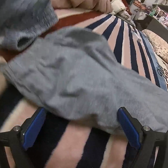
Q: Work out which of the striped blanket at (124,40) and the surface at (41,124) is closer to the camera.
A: the surface at (41,124)
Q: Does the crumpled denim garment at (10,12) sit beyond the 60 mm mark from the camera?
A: yes
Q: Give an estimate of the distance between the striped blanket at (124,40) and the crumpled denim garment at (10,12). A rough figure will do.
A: ~479 mm
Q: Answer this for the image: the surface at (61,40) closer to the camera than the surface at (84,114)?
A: no
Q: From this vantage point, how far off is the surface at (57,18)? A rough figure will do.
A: ~224 mm
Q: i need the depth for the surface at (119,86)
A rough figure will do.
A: ~150 mm
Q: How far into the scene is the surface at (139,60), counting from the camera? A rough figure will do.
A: ~348 mm
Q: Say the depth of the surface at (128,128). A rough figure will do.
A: ~82 mm
